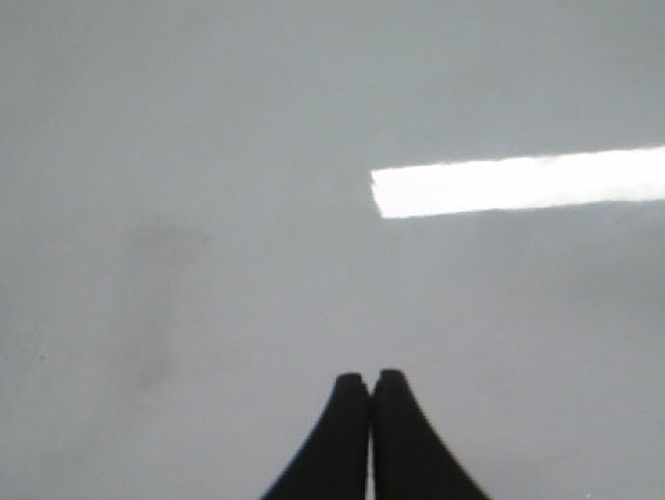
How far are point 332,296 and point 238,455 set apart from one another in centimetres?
8.4

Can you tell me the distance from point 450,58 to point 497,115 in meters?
0.045

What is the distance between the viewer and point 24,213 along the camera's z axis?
381mm

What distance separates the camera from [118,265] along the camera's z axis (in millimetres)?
353

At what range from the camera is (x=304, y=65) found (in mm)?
369

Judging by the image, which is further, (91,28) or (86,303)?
(91,28)

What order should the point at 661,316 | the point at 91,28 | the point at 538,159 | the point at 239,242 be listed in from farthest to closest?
the point at 91,28 > the point at 239,242 > the point at 538,159 > the point at 661,316

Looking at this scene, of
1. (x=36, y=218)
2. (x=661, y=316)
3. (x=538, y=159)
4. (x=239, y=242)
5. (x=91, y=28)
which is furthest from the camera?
(x=91, y=28)

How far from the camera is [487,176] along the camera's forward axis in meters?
0.316

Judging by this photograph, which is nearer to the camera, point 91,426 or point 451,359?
point 451,359

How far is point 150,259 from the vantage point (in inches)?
13.74

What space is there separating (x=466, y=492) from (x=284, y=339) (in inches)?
9.48

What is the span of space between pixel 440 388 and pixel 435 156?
0.117 meters

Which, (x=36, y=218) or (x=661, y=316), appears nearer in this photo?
(x=661, y=316)

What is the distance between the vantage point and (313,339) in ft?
1.015

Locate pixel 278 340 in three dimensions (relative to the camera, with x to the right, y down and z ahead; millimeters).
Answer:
(-26, 43, 314)

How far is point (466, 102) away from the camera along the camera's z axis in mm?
333

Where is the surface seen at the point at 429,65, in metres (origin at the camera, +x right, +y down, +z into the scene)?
(0.052, -0.100, 0.347)

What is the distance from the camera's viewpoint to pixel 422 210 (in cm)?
31.9

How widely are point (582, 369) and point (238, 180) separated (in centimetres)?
19.8

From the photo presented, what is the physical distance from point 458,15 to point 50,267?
26.1 cm

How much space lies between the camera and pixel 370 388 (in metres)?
0.268

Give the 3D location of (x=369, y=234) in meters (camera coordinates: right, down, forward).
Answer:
(0.018, -0.008, 0.321)
